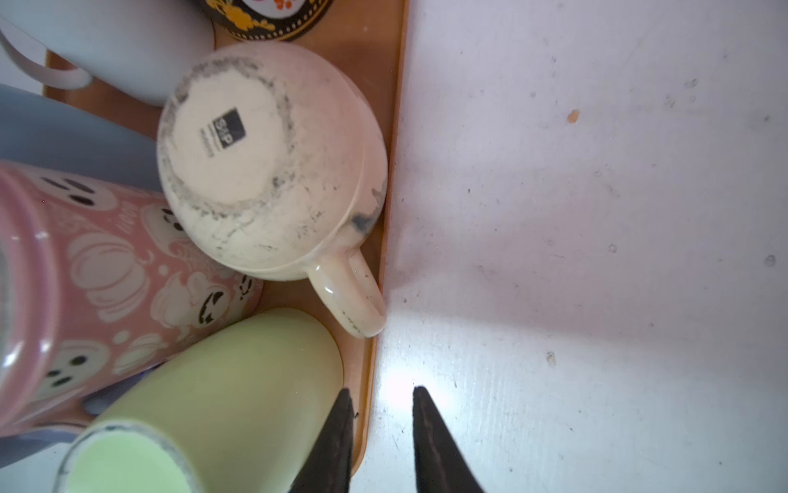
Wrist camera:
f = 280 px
Splitting the picture with one vertical line so the pink mug located at (113, 293) and the cream mug located at (272, 149) land on different sides, which side gets the cream mug located at (272, 149): right or left?

right

If the robot grabbed at the view's centre and missed the small white mug located at (135, 43), which way should the next attempt move, right or left?

left

In this frame rotated by 180 degrees, is the small white mug located at (135, 43) to the left or right of the cream mug located at (272, 149)?

right

If you stood in front of the camera looking at it, would the pink mug located at (113, 293) be on your right?

yes

